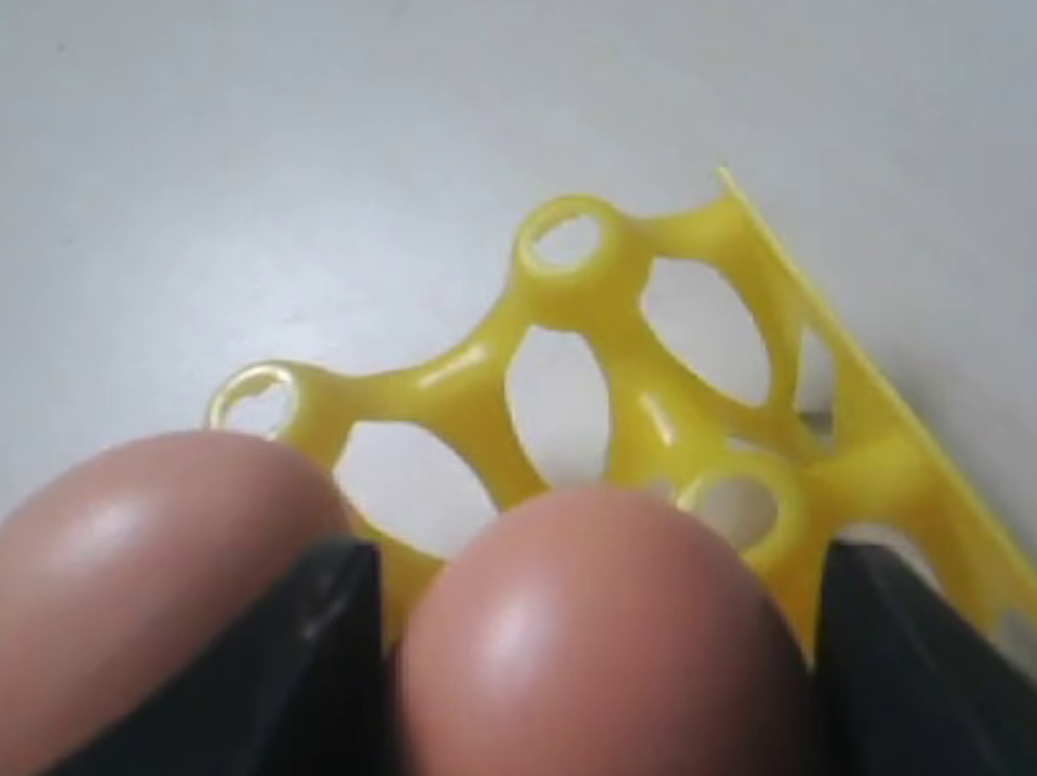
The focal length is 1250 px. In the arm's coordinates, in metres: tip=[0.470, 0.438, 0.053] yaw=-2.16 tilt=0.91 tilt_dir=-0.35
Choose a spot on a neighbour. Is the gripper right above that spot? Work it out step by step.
Neighbour: at (120, 607)
Where the gripper would land: (606, 630)
Error right in the picture ≈ -0.052 m
Error up in the picture ≈ 0.005 m
Picture right, in the arm's axes = (cos(yaw), sin(yaw)) = (cos(-2.16), sin(-2.16)) = (-0.556, -0.831)
Picture up, in the arm's axes = (-sin(yaw), cos(yaw)) = (0.831, -0.556)
Move = error right × picture right + error up × picture up = -0.052 × (-0.556, -0.831) + 0.005 × (0.831, -0.556) = (0.033, 0.040) m
Goal = tip + move = (0.470, 0.438) + (0.033, 0.040) = (0.503, 0.478) m
Length of the move = √(0.033² + 0.040²) = 0.052 m
Lined up (within 0.02 m)? 0.052 ≥ 0.02, so no
